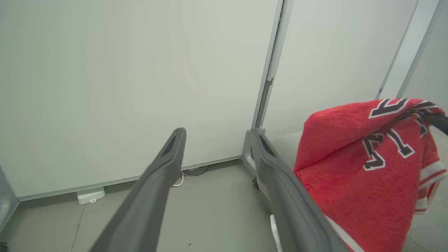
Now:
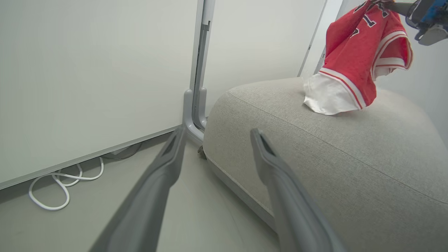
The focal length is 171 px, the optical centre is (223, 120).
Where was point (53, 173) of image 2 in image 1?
hidden
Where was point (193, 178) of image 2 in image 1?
[245, 202]
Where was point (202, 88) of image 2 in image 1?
[261, 128]
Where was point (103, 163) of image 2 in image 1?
[183, 176]
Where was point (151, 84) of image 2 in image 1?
[223, 124]
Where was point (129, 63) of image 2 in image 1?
[212, 110]
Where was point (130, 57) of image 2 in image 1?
[213, 107]
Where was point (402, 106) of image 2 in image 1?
out of view
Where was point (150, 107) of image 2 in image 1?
[220, 140]
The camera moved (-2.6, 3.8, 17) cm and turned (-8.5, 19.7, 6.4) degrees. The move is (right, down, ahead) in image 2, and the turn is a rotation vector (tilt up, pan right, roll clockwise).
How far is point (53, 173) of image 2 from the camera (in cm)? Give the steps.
In image 1: hidden, so can't triangulate
Depth ≈ 50.2 cm
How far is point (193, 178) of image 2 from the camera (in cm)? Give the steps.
In image 1: (245, 202)
Lens distortion: small
Corrected for the turn = (245, 202) rotated by (8.5, -19.7, -6.4) degrees = (193, 173)
Parallax in y = 173 - 178 = -5 px, too small to triangulate
Depth ≈ 60.9 cm
